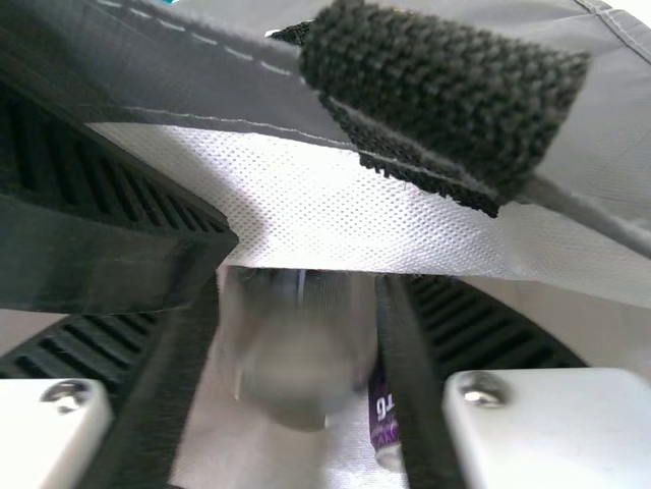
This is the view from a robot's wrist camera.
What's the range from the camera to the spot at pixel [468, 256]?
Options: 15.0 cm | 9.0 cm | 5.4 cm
9.0 cm
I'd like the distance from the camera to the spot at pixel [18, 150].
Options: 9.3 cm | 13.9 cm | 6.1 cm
6.1 cm
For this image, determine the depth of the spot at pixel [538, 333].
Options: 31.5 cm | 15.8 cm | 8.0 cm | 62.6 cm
8.0 cm
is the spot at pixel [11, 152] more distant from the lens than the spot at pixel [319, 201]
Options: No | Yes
No
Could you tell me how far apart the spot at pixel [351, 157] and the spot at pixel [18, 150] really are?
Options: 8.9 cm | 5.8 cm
5.8 cm
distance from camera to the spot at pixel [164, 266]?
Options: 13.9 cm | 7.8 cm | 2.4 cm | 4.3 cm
7.8 cm
